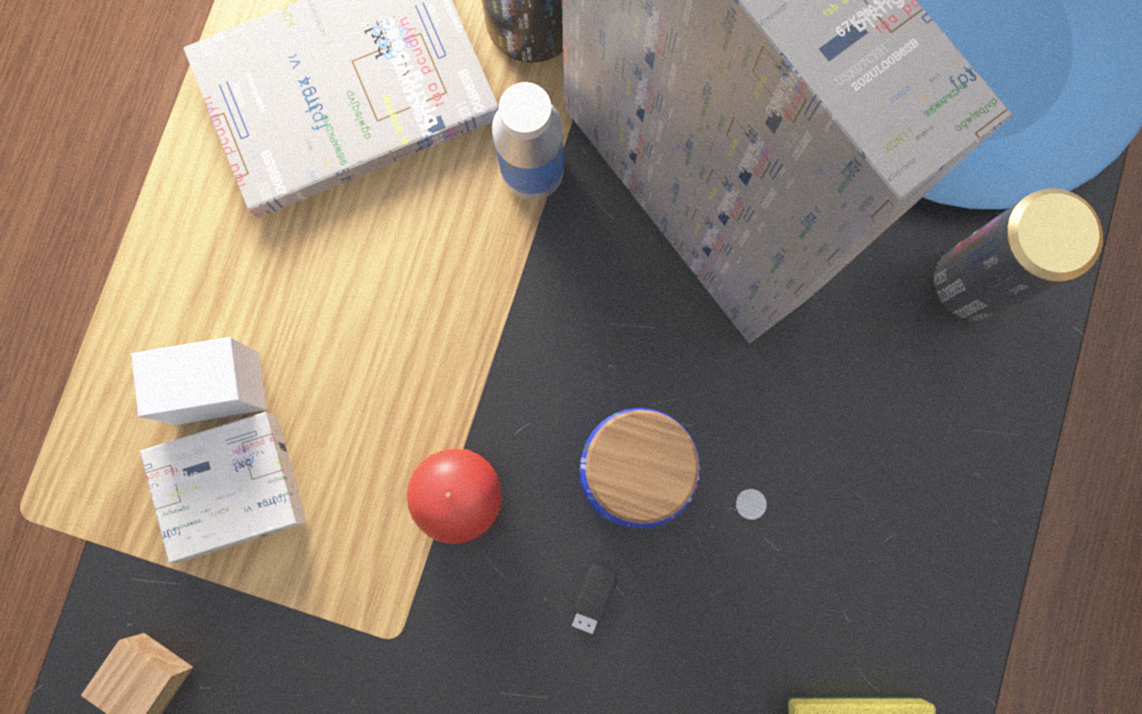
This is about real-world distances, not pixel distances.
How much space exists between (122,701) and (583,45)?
0.478m

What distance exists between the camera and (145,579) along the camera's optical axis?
714 mm

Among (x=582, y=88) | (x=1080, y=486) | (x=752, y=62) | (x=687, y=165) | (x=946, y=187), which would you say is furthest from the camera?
(x=1080, y=486)

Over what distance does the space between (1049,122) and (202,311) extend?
1.938 ft

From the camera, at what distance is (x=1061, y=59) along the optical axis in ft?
2.492

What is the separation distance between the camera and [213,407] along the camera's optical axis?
679 millimetres

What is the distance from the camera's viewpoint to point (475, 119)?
74.0 centimetres

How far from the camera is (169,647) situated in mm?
708

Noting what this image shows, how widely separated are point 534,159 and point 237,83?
0.224 m

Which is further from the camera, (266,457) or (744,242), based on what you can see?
(266,457)

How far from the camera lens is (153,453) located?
0.696 m

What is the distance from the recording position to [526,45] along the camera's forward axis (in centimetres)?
72.9

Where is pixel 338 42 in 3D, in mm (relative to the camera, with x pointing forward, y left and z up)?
(743, 157, 213)

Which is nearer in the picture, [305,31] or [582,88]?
[582,88]

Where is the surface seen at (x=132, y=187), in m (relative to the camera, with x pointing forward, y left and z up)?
(1.452, 0.580, 0.224)

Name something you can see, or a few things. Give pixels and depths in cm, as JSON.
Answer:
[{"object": "coin", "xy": [750, 504], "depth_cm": 71.9}, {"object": "book", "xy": [337, 92], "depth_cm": 73.8}]

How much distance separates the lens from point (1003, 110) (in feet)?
1.318

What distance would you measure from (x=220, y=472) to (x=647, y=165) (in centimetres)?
32.9
